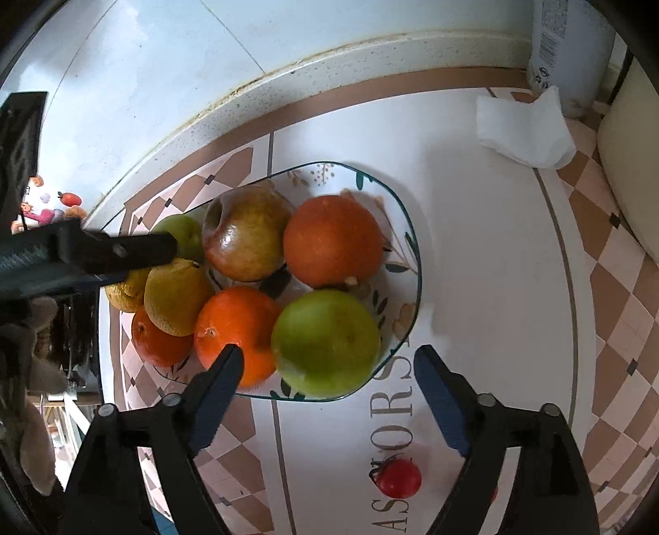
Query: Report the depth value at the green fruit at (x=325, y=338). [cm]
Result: I'd say 10.5 cm.
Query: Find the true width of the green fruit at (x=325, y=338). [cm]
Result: My estimate is 5.1 cm.
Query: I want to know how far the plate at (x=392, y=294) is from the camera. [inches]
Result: About 5.6 in from the camera.
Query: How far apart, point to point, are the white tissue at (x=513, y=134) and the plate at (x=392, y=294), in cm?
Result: That's roughly 16.1 cm.
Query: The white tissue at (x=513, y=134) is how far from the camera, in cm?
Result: 13.2 cm or so.
